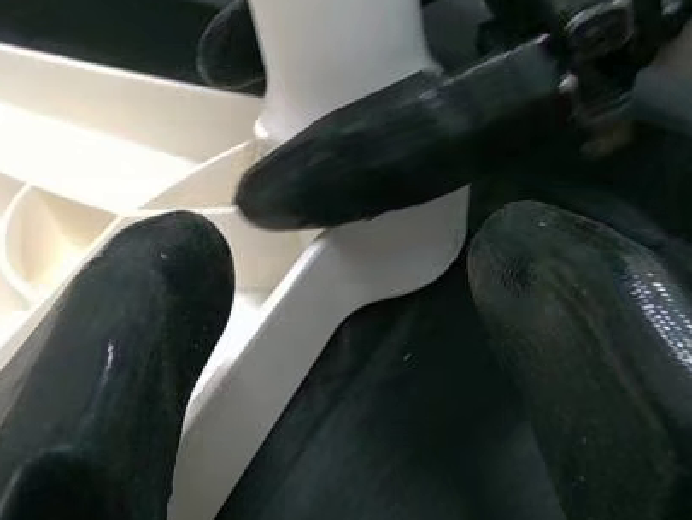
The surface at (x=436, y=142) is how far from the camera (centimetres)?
The surface at (x=436, y=142) sits about 12.9 centimetres away.
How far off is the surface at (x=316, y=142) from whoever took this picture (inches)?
Somewhere near 5.4 inches.
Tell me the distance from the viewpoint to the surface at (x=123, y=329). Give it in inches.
Close to 2.6 inches.
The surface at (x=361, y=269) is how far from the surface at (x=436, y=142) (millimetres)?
~42 millimetres
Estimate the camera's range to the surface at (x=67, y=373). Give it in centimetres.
Roughly 6.1 centimetres.
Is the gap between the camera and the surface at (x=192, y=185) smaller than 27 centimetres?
yes
